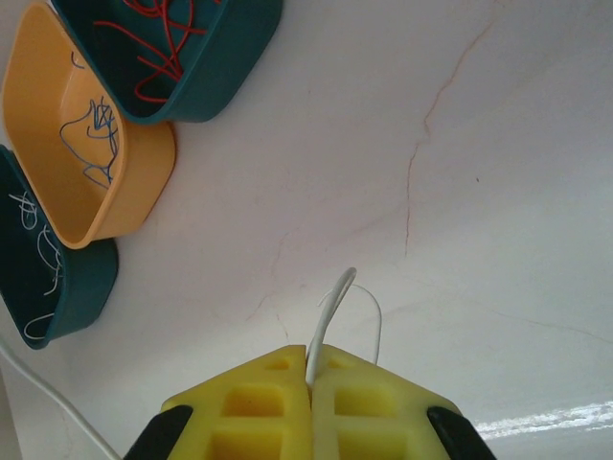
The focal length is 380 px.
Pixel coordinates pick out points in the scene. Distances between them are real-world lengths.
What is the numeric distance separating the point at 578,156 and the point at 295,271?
7.75 inches

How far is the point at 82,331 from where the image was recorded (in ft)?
1.637

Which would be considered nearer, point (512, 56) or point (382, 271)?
point (512, 56)

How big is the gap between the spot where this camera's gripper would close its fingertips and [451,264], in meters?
0.166

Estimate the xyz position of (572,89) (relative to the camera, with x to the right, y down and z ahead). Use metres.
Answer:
(0.139, -0.073, 0.194)

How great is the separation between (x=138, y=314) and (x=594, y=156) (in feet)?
1.414

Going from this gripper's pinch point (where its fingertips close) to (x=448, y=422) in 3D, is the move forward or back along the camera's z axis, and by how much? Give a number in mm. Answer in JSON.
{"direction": "back", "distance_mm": 34}

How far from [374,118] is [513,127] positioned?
85mm

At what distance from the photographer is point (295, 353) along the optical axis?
85mm

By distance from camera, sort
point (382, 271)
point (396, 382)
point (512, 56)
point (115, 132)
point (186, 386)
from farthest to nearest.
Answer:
point (115, 132), point (186, 386), point (382, 271), point (512, 56), point (396, 382)

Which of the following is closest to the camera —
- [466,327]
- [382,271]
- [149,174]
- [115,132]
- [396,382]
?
[396,382]

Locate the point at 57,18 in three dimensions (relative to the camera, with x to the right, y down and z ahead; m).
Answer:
(-0.232, -0.198, 0.350)

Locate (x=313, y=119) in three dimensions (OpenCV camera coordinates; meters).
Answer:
(0.007, -0.082, 0.280)

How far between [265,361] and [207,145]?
29.4cm

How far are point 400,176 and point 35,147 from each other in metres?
0.430

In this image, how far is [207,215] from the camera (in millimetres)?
350

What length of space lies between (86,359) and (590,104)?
0.586 meters

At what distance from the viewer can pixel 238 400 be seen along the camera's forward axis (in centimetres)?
7.2

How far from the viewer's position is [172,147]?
359mm

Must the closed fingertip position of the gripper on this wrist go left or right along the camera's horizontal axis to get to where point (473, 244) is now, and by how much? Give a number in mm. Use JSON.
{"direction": "right", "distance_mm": 100}

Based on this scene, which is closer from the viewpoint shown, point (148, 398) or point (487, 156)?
point (487, 156)

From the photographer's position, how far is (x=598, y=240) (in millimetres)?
192

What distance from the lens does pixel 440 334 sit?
0.240 meters

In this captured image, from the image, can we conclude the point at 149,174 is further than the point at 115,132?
No

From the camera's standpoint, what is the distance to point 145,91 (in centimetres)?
33.2

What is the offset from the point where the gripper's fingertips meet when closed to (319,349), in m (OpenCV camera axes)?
(0.002, -0.006, -0.008)

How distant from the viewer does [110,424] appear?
47.6 centimetres
